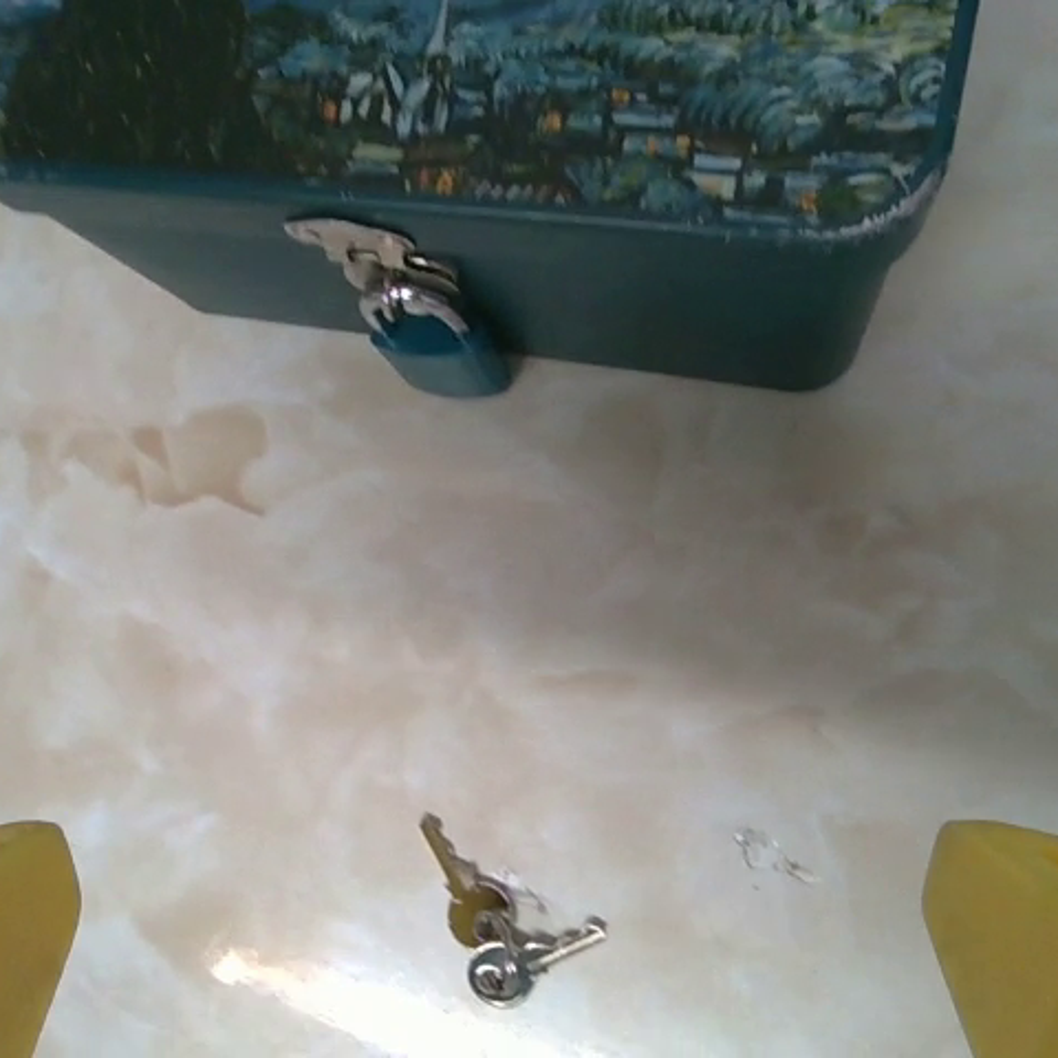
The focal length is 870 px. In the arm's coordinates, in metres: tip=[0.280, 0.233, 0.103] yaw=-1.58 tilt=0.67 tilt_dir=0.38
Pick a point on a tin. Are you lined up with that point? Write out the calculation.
Tin: at (673, 287)
Going straight down, the gripper lands at: (629, 775)
Error right in the picture ≈ 0.017 m
Error up in the picture ≈ 0.083 m
Picture right, in the arm's axes = (cos(yaw), sin(yaw)) = (cos(-1.58), sin(-1.58)) = (-0.009, -1.000)
Picture up, in the arm's axes = (-sin(yaw), cos(yaw)) = (1.000, -0.009)
Move = error right * picture right + error up * picture up = 0.017 * (-0.009, -1.000) + 0.083 * (1.000, -0.009) = (0.083, -0.018) m
Target = tip + move = (0.280, 0.233) + (0.083, -0.018) = (0.363, 0.215) m
Length of the move = sqrt(0.083^2 + (-0.018)^2) = 0.085 m
Lined up (within 0.02 m)? 0.085 >= 0.02, so no
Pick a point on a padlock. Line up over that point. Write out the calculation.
Padlock: at (437, 344)
Going straight down, the gripper lands at: (629, 775)
Error right in the picture ≈ -0.032 m
Error up in the picture ≈ 0.088 m
Picture right, in the arm's axes = (cos(yaw), sin(yaw)) = (cos(-1.58), sin(-1.58)) = (-0.009, -1.000)
Picture up, in the arm's axes = (-sin(yaw), cos(yaw)) = (1.000, -0.009)
Move = error right * picture right + error up * picture up = -0.032 * (-0.009, -1.000) + 0.088 * (1.000, -0.009) = (0.088, 0.031) m
Target = tip + move = (0.280, 0.233) + (0.088, 0.031) = (0.368, 0.264) m
Length of the move = sqrt(0.088^2 + 0.031^2) = 0.093 m
Lined up already (within 0.02 m)? 0.093 >= 0.02, so no
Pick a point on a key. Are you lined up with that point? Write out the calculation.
Key: at (510, 940)
Going straight down, the gripper lands at: (629, 775)
Error right in the picture ≈ -0.026 m
Error up in the picture ≈ -0.034 m
Picture right, in the arm's axes = (cos(yaw), sin(yaw)) = (cos(-1.58), sin(-1.58)) = (-0.009, -1.000)
Picture up, in the arm's axes = (-sin(yaw), cos(yaw)) = (1.000, -0.009)
Move = error right * picture right + error up * picture up = -0.026 * (-0.009, -1.000) + (-0.034) * (1.000, -0.009) = (-0.034, 0.026) m
Target = tip + move = (0.280, 0.233) + (-0.034, 0.026) = (0.246, 0.259) m
Length of the move = sqrt((-0.034)^2 + 0.026^2) = 0.043 m
Lined up (within 0.02 m)? 0.043 >= 0.02, so no
